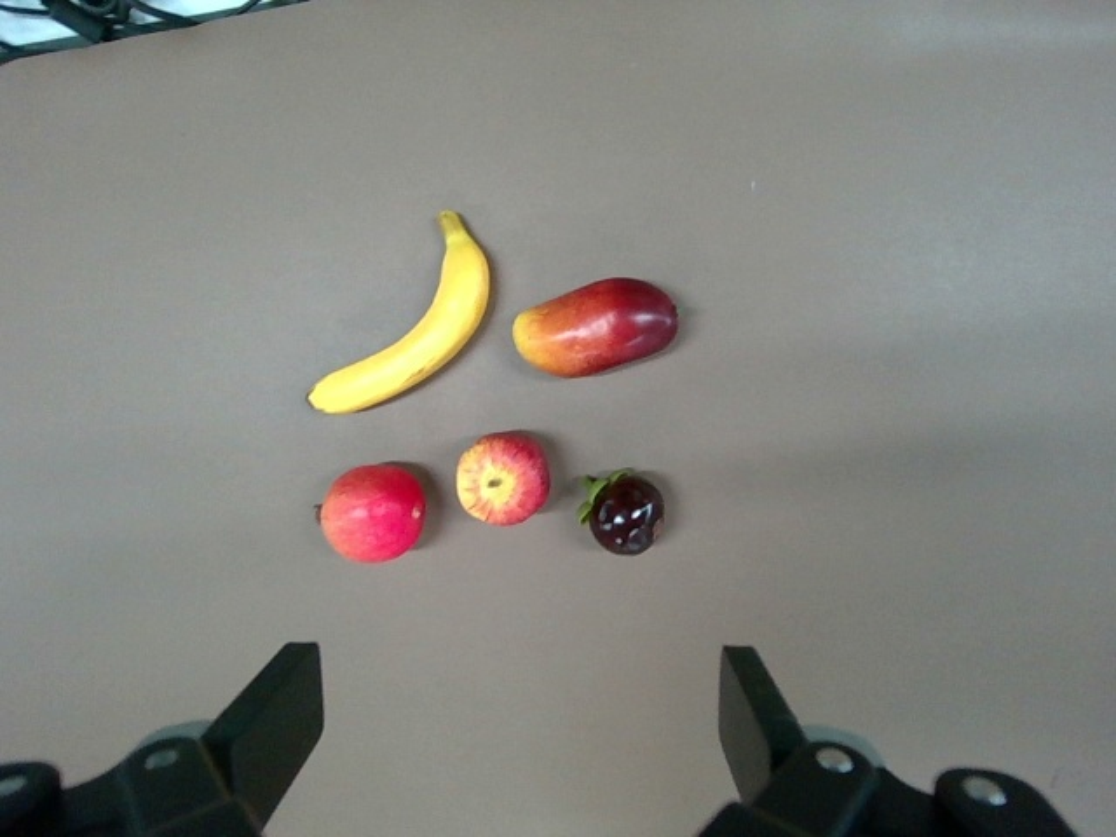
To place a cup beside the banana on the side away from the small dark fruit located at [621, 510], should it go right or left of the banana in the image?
Left
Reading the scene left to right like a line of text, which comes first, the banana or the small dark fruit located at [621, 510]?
The banana
